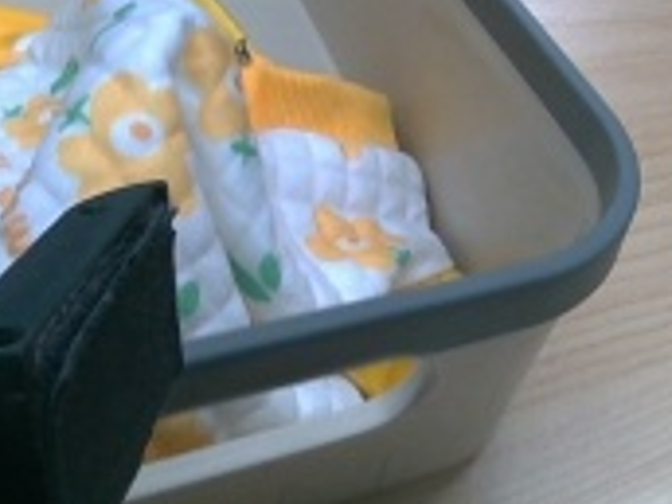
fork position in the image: Not in view.
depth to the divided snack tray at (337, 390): No divided snack tray in this image.
